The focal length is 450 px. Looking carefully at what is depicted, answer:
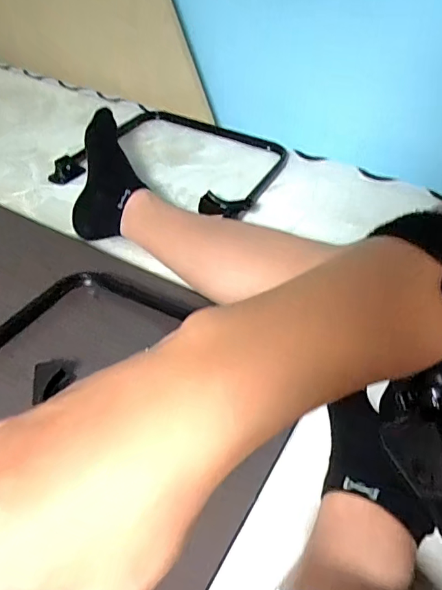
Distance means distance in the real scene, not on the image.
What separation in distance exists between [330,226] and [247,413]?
20.93 inches

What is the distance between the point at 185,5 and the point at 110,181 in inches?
15.42

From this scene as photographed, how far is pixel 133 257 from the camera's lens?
61.1 centimetres

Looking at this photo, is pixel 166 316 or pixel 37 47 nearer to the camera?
pixel 166 316

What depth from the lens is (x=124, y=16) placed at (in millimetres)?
880

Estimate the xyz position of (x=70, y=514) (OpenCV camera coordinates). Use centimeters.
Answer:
(-4.2, 6.1, 12.6)

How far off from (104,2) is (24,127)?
0.958ft

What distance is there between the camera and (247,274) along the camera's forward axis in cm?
47.7

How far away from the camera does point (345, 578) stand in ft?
0.966

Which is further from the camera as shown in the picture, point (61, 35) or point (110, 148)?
point (61, 35)

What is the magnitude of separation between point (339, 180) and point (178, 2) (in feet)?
1.525

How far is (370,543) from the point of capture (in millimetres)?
319

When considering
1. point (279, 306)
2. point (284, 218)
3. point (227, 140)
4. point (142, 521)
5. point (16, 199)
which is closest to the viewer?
point (142, 521)

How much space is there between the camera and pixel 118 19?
0.893m

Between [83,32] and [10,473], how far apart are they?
3.481 feet

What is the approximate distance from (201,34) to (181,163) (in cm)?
24.4

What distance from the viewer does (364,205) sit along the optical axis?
64.4 centimetres

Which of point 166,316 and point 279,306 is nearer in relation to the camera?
point 279,306

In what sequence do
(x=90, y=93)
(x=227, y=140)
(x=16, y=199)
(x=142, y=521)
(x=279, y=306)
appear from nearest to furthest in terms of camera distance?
1. (x=142, y=521)
2. (x=279, y=306)
3. (x=16, y=199)
4. (x=227, y=140)
5. (x=90, y=93)

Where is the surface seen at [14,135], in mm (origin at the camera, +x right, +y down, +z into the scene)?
(-376, -291, 823)

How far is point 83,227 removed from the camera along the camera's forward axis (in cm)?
64.1

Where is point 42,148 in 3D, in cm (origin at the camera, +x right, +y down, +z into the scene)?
(-32.1, -26.4, 81.1)

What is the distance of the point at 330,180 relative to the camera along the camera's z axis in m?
0.688
